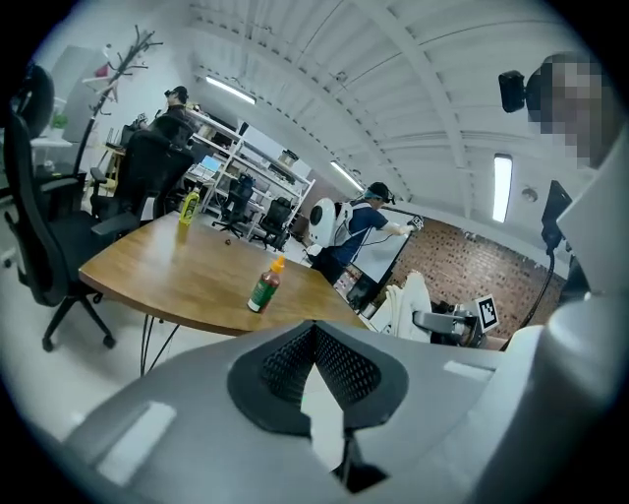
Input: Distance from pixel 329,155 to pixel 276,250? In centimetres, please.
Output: Looks like 312.8 cm.
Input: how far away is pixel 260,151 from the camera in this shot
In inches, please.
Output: Its depth is about 118.8 in.
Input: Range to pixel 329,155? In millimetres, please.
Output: It's about 3903 mm away.
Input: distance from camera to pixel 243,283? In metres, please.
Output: 0.476 m from the camera.
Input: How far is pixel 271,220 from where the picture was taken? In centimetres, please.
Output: 335.2 cm from the camera.
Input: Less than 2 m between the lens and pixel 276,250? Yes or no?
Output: No.
